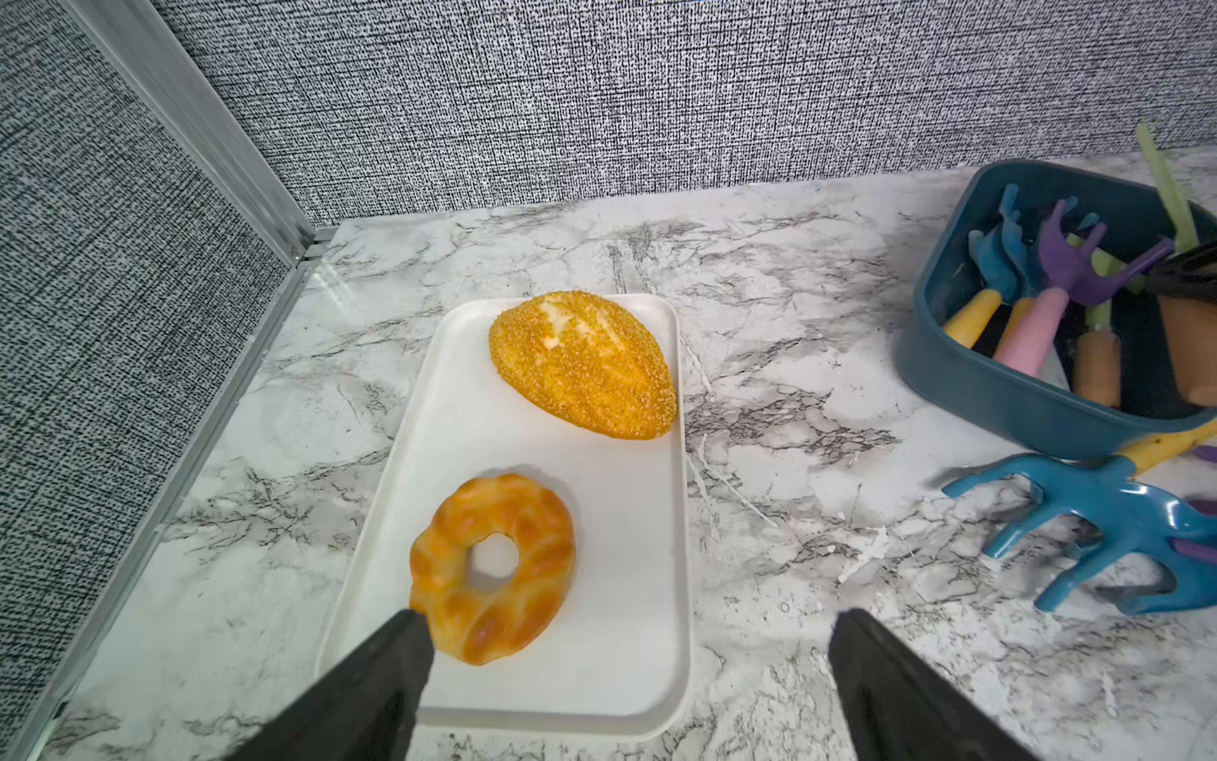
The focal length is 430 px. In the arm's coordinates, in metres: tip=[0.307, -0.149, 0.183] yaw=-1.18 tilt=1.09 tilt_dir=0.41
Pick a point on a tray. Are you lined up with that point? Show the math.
Tray: at (625, 527)
Where the gripper would land, going straight down: (637, 678)
Offset right in the picture ~ -0.005 m
Offset up in the picture ~ 0.079 m
Picture right, in the arm's axes = (cos(yaw), sin(yaw)) = (cos(-1.18), sin(-1.18)) = (0.381, -0.925)
Picture up, in the arm's axes = (-sin(yaw), cos(yaw)) = (0.925, 0.381)
Move = offset right * picture right + offset up * picture up = -0.005 * (0.381, -0.925) + 0.079 * (0.925, 0.381) = (0.071, 0.035) m
Goal = tip + move = (0.307, -0.149) + (0.071, 0.035) = (0.378, -0.114) m
Distance to move = sqrt(0.071**2 + 0.035**2) = 0.079 m
Lined up (within 0.02 m)? 0.079 >= 0.02, so no
